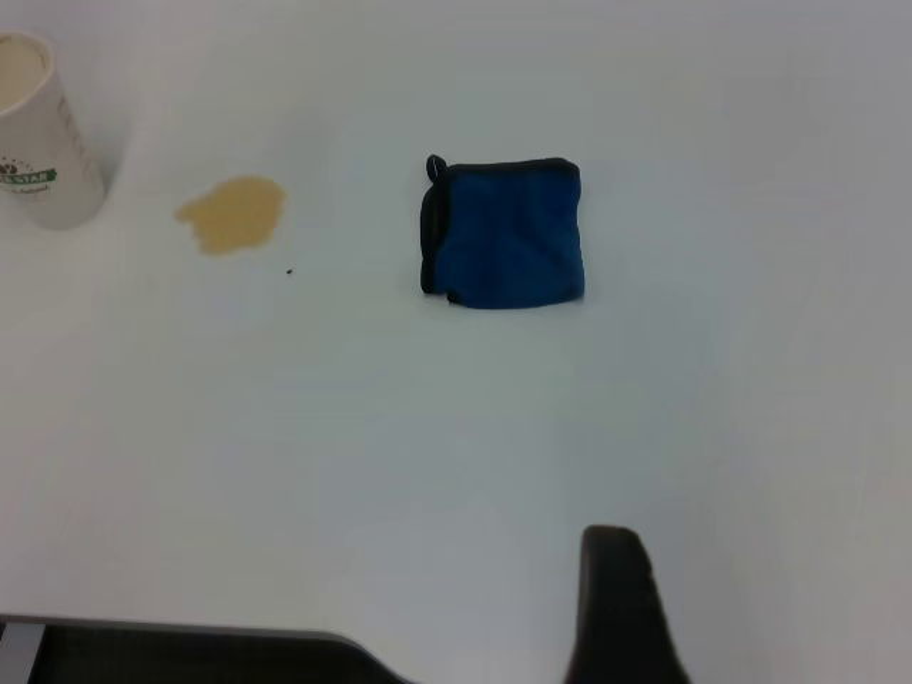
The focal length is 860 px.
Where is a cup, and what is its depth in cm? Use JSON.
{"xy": [36, 136], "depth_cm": 55.1}
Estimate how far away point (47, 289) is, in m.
0.61
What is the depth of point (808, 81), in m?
0.67
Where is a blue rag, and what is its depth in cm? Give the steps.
Location: (505, 232)
Edges: (421, 232), (579, 232)
Size in the image = 579 - 421 = 158 px
Real size ~ 10.9 cm
Distance = focal length * real size / size in the image = 860 * 10.9 / 158 = 59.3 cm
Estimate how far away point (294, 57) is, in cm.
72.5
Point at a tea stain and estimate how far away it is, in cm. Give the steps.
Location: (230, 214)
Edges: (196, 240), (282, 190)
Size in the image = sqrt((282 - 196)**2 + (240 - 190)**2) = 99 px
Real size ~ 7.3 cm
Distance = focal length * real size / size in the image = 860 * 7.3 / 99 = 63.4 cm
